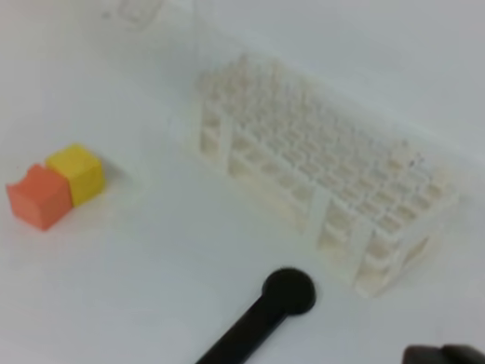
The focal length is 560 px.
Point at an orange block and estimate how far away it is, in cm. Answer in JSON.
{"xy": [41, 197], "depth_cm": 45.4}
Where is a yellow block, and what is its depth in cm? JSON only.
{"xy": [73, 162], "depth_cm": 48.6}
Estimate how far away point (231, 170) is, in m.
0.53
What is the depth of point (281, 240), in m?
0.49
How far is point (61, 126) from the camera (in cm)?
56.7
